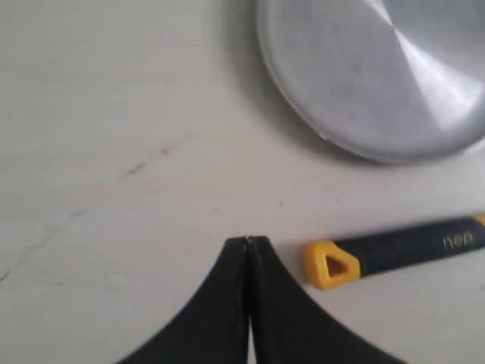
**Question:** Which way, and how far, should the hand shift sideways to be centered on the silver plate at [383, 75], in meters? Answer in JSON. Use signs: + is left.
**Answer:** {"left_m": -0.120}

**Question:** how far ahead along the gripper direction is the silver plate
Report lengths in meters. Answer in JSON.
**Answer:** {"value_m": 0.227}

**Question:** Report the distance the handle lies ahead of the fingertips along the gripper's heading. Report lengths in meters. Answer in JSON.
**Answer:** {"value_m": 0.128}

**Question:** Which way is the handle from the gripper, left or right? Answer in JSON.
**Answer:** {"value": "right"}

